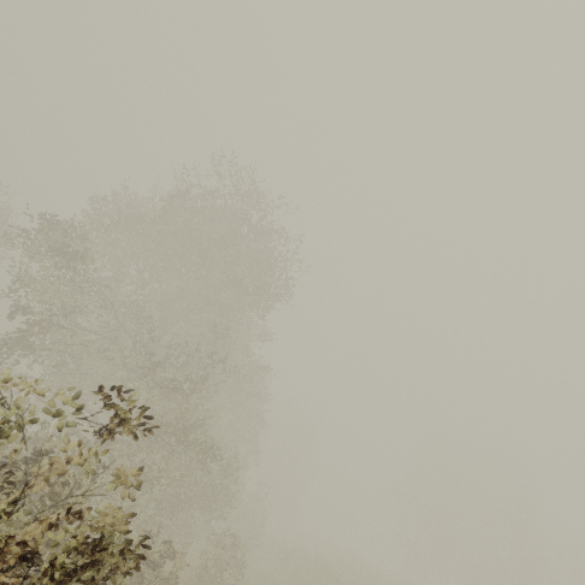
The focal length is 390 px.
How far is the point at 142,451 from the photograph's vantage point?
47.8 ft

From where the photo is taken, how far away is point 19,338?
1459 centimetres

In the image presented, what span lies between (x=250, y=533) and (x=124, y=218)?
23.6 metres

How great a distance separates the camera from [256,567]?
25.0 meters

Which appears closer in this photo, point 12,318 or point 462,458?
point 12,318

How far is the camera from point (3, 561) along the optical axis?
115 inches

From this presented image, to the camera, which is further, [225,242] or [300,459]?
[300,459]

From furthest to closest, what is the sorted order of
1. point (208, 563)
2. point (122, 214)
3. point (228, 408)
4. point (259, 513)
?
point (259, 513), point (228, 408), point (122, 214), point (208, 563)

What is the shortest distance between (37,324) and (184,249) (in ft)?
20.8

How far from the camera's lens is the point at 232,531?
27779mm

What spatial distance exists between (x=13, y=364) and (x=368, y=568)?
33125 mm

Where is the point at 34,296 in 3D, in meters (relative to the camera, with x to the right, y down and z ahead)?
(-9.16, 0.09, 14.81)

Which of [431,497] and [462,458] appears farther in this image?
[431,497]

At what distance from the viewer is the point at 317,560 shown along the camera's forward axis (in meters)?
24.3

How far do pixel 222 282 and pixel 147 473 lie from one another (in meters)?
8.54

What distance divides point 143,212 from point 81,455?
21.6 m

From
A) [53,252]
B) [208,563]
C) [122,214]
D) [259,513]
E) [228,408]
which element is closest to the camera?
[53,252]

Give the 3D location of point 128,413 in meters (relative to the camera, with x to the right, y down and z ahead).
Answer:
(-1.25, 0.92, 3.16)
